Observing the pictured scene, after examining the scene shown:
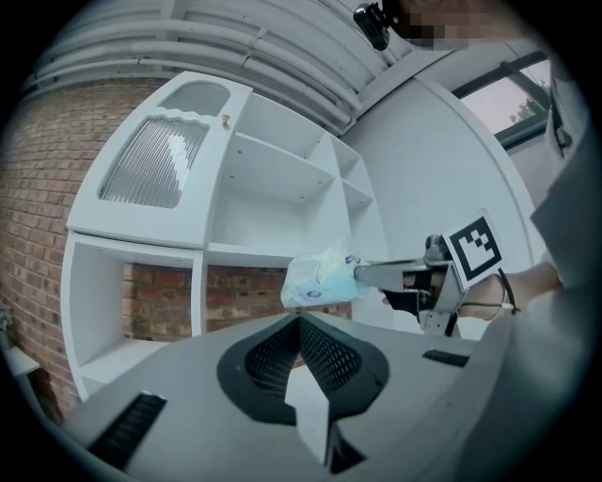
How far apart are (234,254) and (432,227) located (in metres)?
0.971

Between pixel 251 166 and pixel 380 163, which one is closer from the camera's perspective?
pixel 251 166

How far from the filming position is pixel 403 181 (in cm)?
80.0

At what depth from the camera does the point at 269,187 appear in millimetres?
550

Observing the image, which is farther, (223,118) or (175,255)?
(223,118)

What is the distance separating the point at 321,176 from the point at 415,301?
481 millimetres

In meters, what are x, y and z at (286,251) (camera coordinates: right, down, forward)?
(-0.034, 0.024, 0.317)

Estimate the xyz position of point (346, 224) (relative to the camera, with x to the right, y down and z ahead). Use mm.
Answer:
(154, -58, 470)

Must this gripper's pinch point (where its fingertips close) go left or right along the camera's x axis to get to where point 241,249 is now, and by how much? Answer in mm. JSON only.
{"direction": "left", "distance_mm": 123}

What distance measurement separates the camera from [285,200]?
643 millimetres

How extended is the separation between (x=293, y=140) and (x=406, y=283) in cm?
75.9

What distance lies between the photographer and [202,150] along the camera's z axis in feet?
0.772

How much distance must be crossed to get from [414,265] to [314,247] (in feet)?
1.466

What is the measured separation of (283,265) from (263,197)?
0.313 metres

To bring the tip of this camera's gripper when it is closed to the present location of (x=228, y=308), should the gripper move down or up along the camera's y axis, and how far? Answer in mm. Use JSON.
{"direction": "down", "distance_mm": 195}

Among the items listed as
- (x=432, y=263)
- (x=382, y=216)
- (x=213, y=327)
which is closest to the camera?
(x=432, y=263)

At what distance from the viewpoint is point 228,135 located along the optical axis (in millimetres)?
277

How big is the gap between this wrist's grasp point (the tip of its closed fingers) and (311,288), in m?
0.082

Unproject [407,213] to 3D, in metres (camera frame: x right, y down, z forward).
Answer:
(0.677, -0.180, 0.774)

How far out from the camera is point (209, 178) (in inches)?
9.20

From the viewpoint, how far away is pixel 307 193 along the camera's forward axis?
0.600 m

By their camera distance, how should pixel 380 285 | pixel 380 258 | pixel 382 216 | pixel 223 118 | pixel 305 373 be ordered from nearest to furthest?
pixel 380 285
pixel 223 118
pixel 305 373
pixel 380 258
pixel 382 216

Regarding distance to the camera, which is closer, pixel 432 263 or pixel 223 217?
pixel 432 263

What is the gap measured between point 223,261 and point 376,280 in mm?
352

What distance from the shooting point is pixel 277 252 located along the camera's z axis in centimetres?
30.4

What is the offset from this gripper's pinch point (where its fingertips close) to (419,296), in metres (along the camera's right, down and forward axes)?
(0.142, 0.016, 0.034)

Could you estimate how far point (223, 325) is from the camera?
1.428ft
